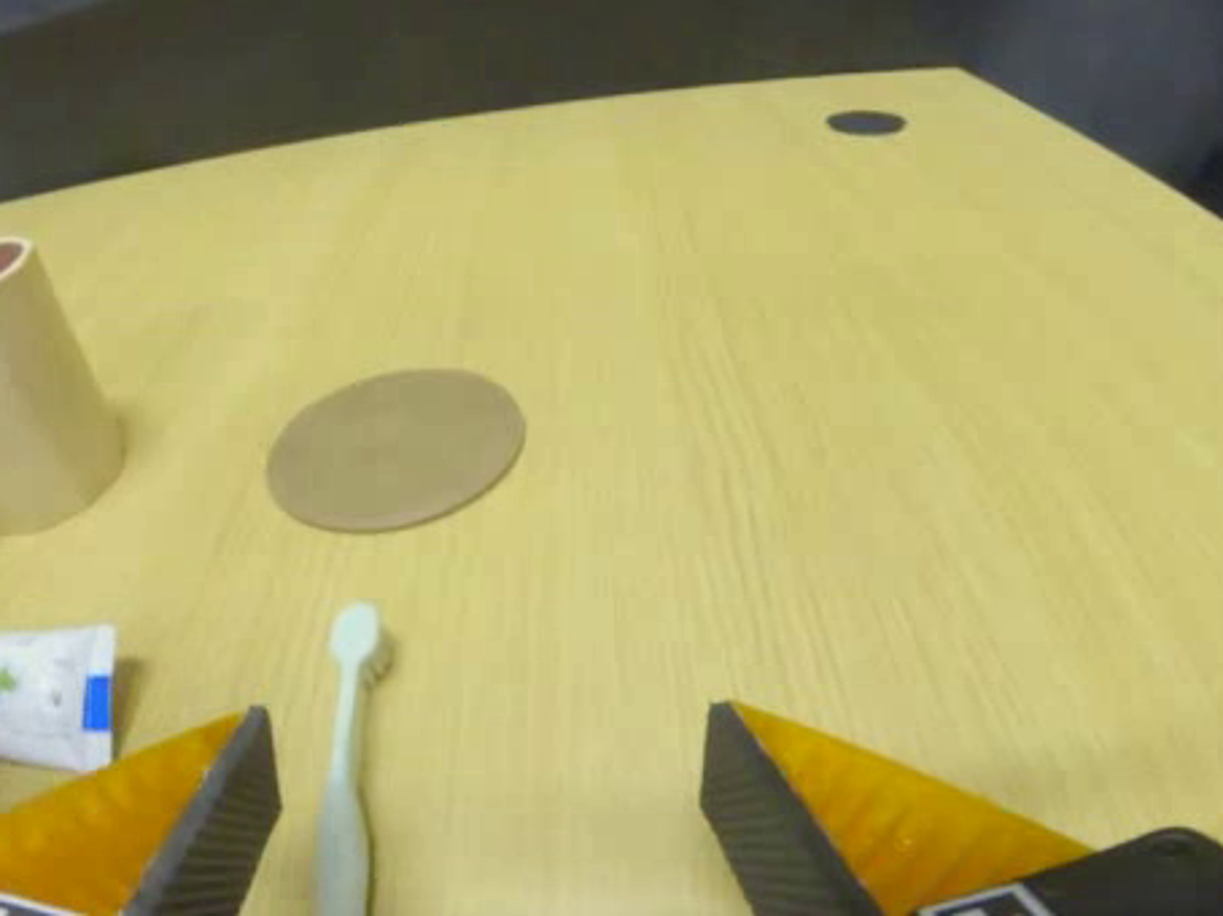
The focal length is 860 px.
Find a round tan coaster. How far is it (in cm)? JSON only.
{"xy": [394, 448], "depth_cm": 28.8}
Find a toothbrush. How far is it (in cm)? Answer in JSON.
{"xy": [359, 618], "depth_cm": 20.8}
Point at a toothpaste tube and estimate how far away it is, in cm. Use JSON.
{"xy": [12, 691], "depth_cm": 18.4}
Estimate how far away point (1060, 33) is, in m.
0.55
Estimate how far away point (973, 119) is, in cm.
49.2
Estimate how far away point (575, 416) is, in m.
0.29
